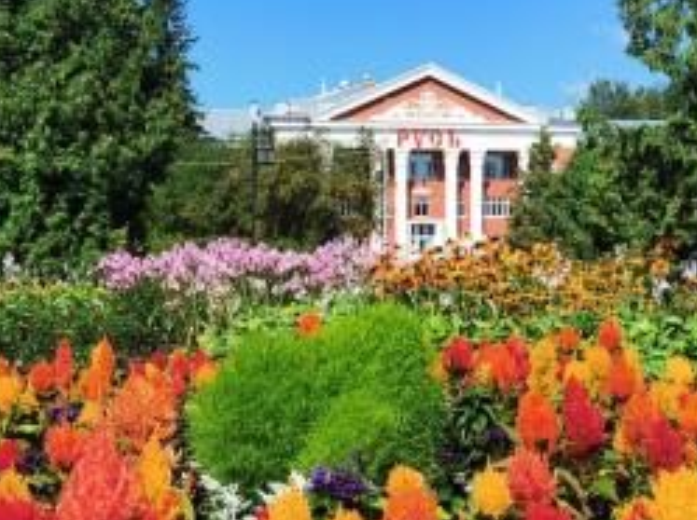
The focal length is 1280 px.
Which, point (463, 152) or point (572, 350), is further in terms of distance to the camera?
point (463, 152)

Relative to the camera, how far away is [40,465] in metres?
3.62

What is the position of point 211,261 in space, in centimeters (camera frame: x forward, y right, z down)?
(1166, -125, 1)

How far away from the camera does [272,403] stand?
4631mm

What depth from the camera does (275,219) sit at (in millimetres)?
31377

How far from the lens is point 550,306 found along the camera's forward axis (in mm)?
9015

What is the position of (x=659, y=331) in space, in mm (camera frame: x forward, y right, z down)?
(7472, 1794, 407)

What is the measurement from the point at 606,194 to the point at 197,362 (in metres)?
15.1

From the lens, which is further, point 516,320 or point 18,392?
point 516,320

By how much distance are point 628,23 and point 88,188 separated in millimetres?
8450

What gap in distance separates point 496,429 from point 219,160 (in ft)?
110

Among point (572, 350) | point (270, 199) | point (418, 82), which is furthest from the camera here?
point (418, 82)

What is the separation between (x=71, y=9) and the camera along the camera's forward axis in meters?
16.8

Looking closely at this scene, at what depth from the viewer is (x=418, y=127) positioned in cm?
5672

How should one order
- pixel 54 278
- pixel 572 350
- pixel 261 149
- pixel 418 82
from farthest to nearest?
pixel 418 82 → pixel 261 149 → pixel 54 278 → pixel 572 350

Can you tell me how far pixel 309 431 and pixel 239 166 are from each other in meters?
29.1

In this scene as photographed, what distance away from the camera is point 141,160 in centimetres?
1746

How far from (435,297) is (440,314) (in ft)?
3.70

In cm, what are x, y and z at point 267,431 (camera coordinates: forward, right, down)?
(457, -29, 61)

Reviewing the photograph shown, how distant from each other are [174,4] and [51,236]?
29004mm

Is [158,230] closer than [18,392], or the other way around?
[18,392]

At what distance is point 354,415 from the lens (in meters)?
4.54

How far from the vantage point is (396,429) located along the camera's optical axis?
179 inches
